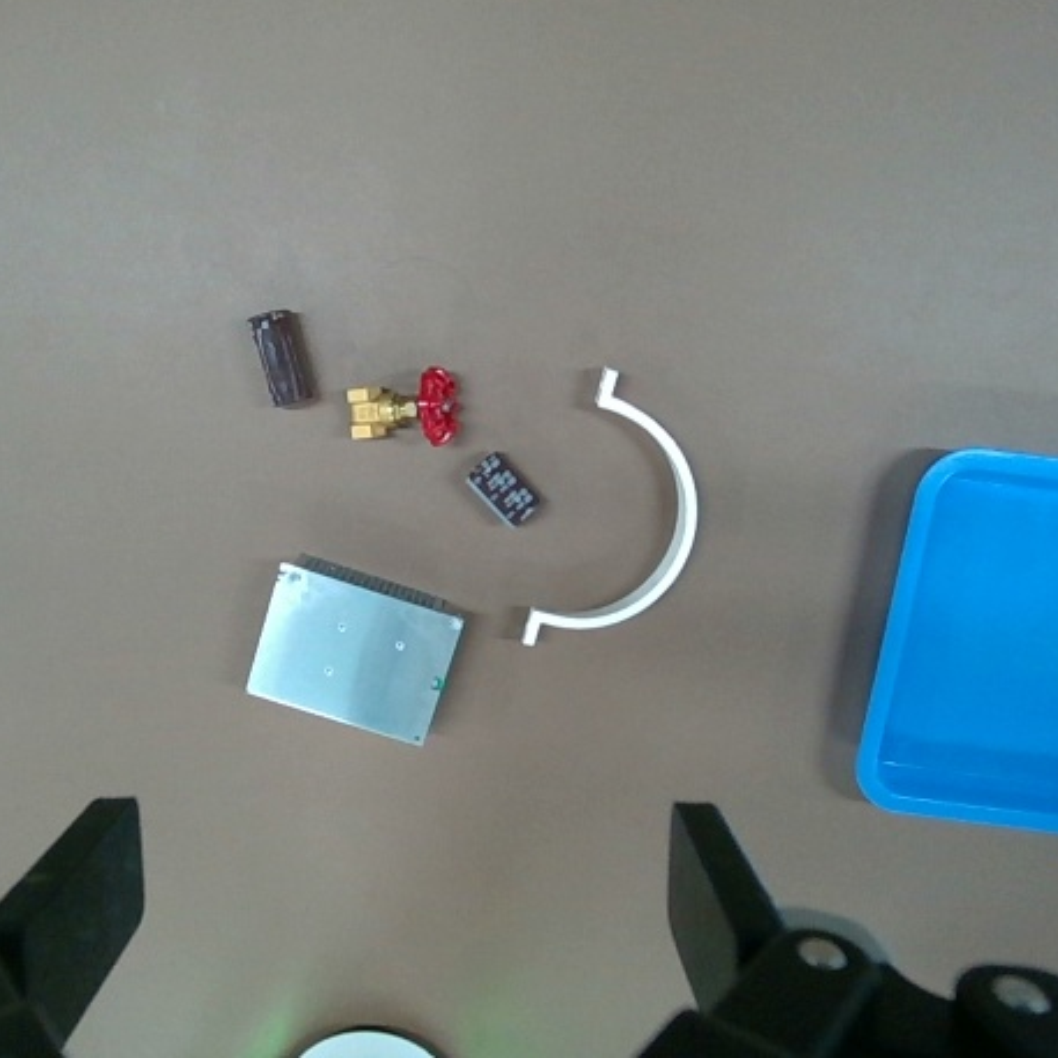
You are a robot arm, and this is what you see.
Query: Quick one: depth of the red valve at [441, 387]?
A. 588 millimetres
B. 1120 millimetres
Result: A. 588 millimetres
Query: depth from camera for the silver box at [353, 642]
A. 130 millimetres
B. 60 millimetres
C. 616 millimetres
D. 283 millimetres
Result: C. 616 millimetres
Query: Do you know how wide the silver box at [353, 642] is?
A. 65 millimetres
B. 128 millimetres
Result: B. 128 millimetres
Query: How far from the camera would you say the white curved bracket at [688, 503] is?
A. 608 millimetres
B. 1156 millimetres
Result: A. 608 millimetres
Query: Based on this photo, what's the distance between the white curved bracket at [688, 503] and the red valve at [441, 387]?
A. 407 millimetres
B. 124 millimetres
C. 185 millimetres
D. 274 millimetres
Result: C. 185 millimetres
